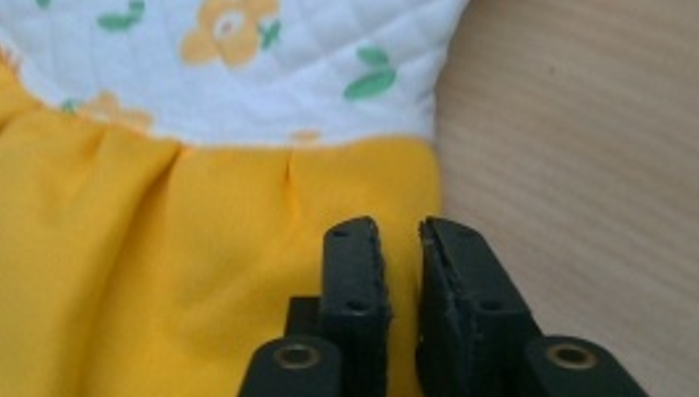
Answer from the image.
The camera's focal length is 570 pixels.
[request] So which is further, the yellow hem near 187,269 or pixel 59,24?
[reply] Pixel 59,24
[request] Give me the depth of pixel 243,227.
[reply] 116mm
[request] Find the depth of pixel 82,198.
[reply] 128mm
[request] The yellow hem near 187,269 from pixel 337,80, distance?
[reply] 59mm
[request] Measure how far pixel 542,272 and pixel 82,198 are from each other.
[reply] 106mm
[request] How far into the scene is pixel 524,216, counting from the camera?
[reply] 138mm
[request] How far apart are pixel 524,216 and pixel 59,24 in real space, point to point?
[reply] 141mm
